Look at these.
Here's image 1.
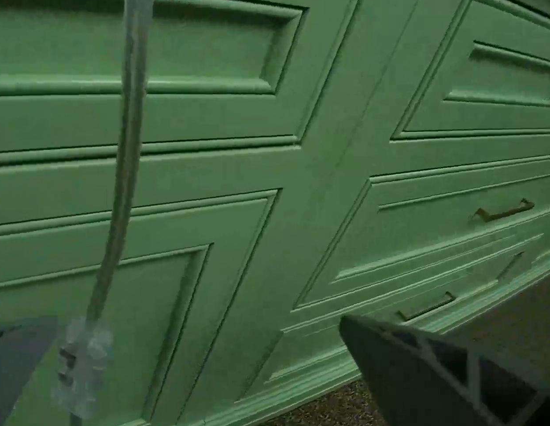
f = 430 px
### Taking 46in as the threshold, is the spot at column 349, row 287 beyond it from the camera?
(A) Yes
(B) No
(B) No

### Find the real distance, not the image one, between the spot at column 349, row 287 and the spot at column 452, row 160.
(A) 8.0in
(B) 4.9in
(A) 8.0in

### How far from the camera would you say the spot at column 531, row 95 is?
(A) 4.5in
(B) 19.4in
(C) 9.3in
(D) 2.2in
(B) 19.4in

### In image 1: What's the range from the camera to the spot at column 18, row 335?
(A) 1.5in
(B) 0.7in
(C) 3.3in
(C) 3.3in

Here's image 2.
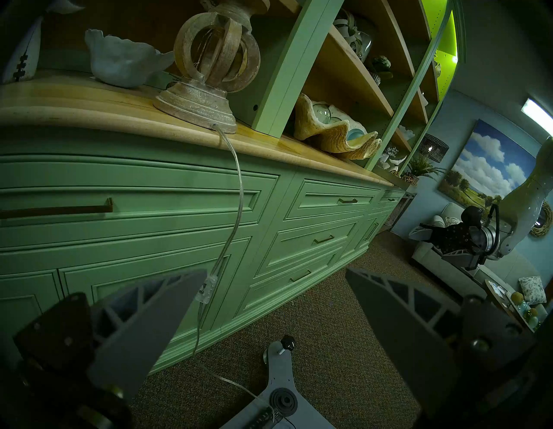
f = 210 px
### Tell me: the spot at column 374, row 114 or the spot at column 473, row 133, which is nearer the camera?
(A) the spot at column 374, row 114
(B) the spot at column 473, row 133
(A) the spot at column 374, row 114

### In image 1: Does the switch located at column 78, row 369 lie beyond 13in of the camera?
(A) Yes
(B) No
(B) No

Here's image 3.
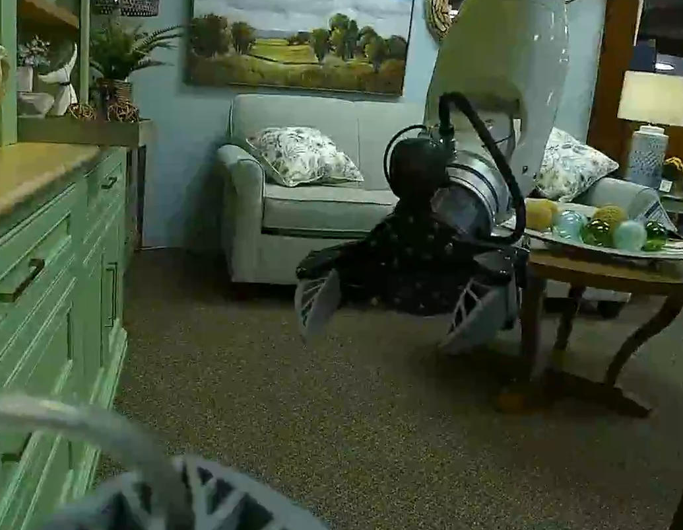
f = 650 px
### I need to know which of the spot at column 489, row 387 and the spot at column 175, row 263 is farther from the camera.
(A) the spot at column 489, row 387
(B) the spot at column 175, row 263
(B) the spot at column 175, row 263

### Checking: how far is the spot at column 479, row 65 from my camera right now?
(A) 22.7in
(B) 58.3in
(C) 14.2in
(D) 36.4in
(A) 22.7in

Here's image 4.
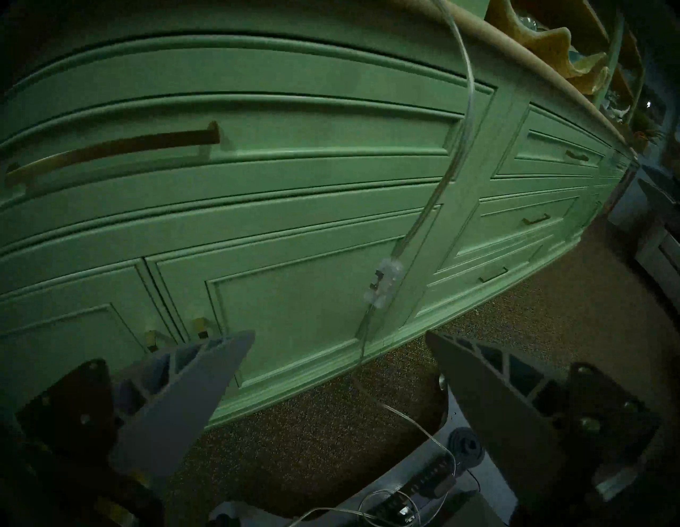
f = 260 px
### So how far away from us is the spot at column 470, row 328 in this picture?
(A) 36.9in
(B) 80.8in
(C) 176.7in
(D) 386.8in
(A) 36.9in

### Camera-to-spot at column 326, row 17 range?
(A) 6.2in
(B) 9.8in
(A) 6.2in

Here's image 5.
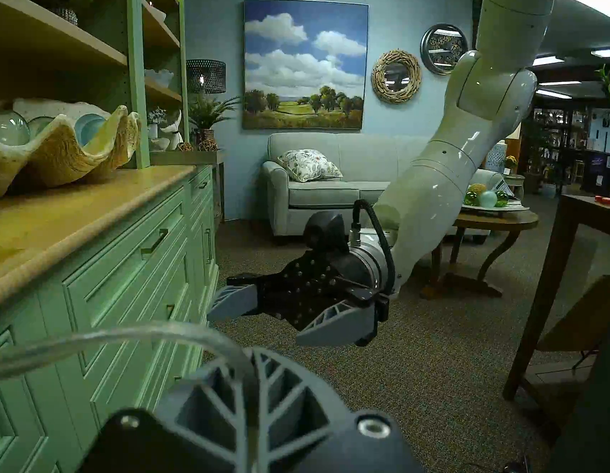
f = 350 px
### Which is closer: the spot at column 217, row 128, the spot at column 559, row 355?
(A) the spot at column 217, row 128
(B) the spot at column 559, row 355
(B) the spot at column 559, row 355

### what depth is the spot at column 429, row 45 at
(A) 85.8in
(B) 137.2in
(B) 137.2in

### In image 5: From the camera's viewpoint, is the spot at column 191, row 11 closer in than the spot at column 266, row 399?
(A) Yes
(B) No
(B) No

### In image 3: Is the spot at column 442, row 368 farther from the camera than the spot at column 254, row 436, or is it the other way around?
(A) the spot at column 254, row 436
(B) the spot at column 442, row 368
(B) the spot at column 442, row 368

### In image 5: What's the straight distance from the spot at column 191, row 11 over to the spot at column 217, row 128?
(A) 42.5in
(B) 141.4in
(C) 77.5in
(A) 42.5in

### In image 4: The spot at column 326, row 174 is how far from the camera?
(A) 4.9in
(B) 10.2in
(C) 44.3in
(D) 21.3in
(B) 10.2in

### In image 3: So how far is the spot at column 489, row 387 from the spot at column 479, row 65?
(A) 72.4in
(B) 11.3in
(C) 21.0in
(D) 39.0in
(A) 72.4in

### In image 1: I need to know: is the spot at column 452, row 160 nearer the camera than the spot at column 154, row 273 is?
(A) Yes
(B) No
(B) No

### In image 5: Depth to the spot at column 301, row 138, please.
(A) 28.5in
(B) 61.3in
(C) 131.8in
(C) 131.8in

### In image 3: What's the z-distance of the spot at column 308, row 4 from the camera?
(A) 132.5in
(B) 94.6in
(A) 132.5in

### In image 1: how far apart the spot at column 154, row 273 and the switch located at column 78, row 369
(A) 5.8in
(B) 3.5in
(A) 5.8in

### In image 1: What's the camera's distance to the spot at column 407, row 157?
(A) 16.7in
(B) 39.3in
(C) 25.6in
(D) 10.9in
(A) 16.7in

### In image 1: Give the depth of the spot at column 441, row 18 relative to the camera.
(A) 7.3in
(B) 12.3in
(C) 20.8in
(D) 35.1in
(B) 12.3in

